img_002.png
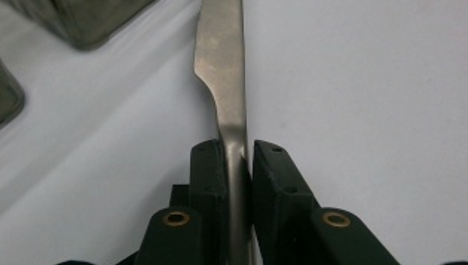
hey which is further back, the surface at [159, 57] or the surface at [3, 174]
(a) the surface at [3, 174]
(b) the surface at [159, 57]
b
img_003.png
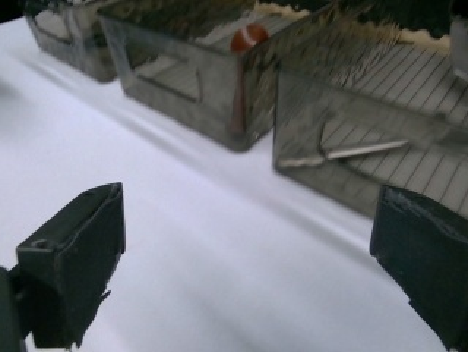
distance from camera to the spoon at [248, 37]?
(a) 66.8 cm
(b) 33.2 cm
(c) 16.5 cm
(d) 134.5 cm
b
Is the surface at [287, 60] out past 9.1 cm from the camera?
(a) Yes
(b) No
a
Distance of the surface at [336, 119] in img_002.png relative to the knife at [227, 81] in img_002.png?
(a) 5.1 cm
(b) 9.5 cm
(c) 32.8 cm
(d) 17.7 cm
a
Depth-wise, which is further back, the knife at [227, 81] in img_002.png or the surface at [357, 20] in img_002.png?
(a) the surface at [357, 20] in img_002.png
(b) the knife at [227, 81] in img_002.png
a
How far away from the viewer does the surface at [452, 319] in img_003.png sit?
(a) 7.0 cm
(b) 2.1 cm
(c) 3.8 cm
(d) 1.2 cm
a
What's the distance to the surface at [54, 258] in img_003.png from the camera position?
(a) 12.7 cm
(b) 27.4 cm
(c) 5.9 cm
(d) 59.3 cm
c
